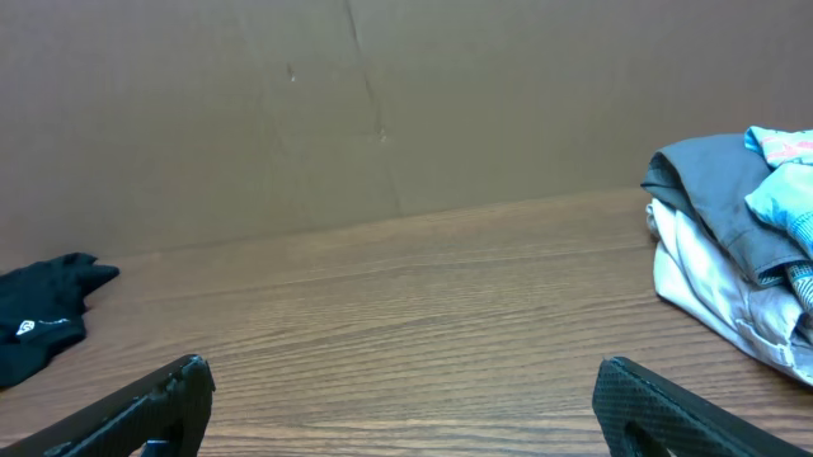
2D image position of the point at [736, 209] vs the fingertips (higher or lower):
higher
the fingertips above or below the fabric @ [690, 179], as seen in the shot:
below
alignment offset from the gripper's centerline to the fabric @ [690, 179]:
25 cm right and 4 cm down
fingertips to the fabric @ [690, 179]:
37 cm
